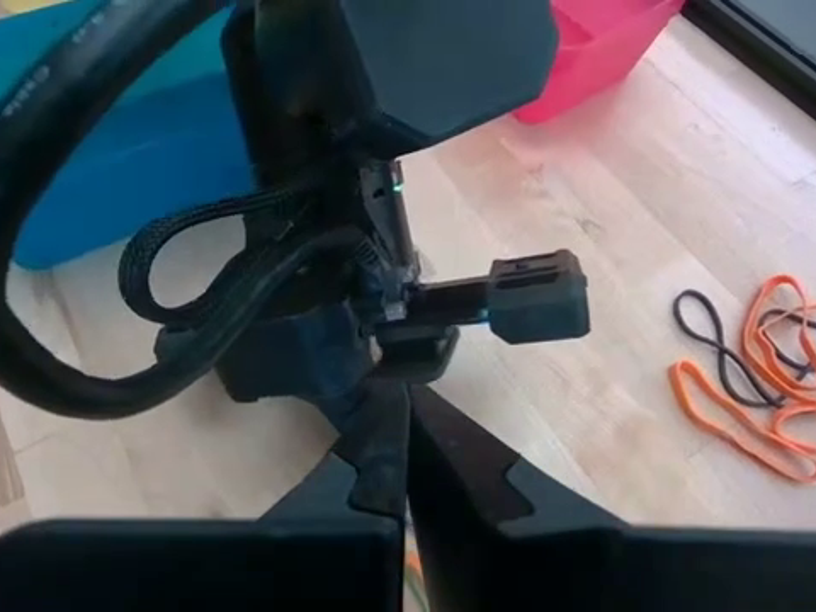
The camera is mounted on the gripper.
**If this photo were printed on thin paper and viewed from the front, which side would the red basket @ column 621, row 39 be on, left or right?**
Right.

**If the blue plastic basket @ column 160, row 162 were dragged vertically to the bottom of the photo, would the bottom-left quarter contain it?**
Yes.

